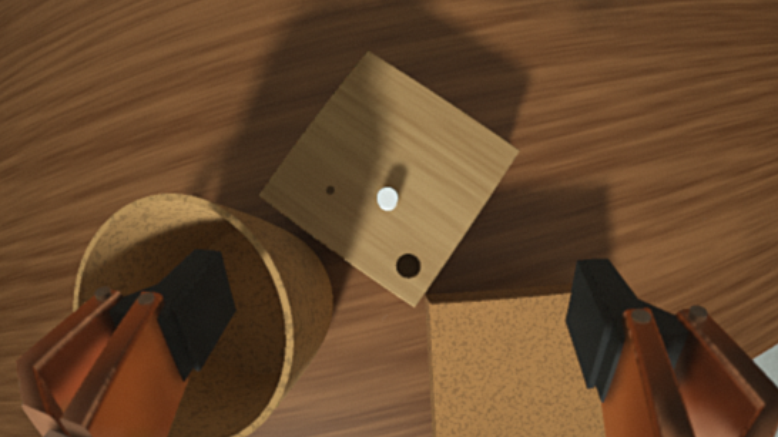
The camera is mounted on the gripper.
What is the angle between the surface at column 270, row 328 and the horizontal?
0 degrees.
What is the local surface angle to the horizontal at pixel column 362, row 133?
0 degrees.
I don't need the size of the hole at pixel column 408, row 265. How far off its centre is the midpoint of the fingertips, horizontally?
0.3 inches.
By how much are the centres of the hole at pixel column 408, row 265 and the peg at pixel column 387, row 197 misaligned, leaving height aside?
1.2 inches.
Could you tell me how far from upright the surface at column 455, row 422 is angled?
90 degrees.
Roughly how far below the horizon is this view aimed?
85 degrees.
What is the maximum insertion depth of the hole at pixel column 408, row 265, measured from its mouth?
0.7 inches.
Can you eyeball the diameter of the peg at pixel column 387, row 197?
0.3 inches.
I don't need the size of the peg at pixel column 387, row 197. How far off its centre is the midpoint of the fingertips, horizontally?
1.4 inches.
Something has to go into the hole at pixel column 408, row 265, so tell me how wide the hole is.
0.5 inches.
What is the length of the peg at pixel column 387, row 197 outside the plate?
0.4 inches.
